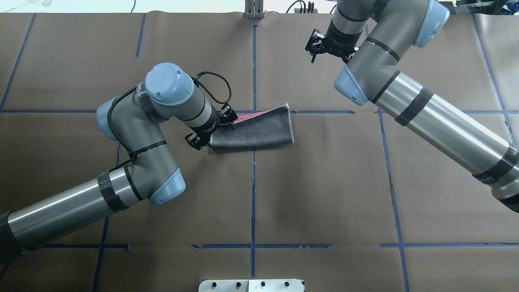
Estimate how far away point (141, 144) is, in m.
0.533
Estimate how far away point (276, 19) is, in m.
1.027
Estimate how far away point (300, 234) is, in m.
0.766
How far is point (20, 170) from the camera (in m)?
0.821
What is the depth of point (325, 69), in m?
0.956
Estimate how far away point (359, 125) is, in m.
0.887
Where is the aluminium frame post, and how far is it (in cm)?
(254, 9), 99.2 cm
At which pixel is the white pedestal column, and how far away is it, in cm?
(249, 285), 68.8 cm
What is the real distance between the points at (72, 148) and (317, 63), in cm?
81.7
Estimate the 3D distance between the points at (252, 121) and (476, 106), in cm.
71.7
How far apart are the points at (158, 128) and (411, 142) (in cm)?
72.5
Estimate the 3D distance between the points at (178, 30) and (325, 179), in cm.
72.7
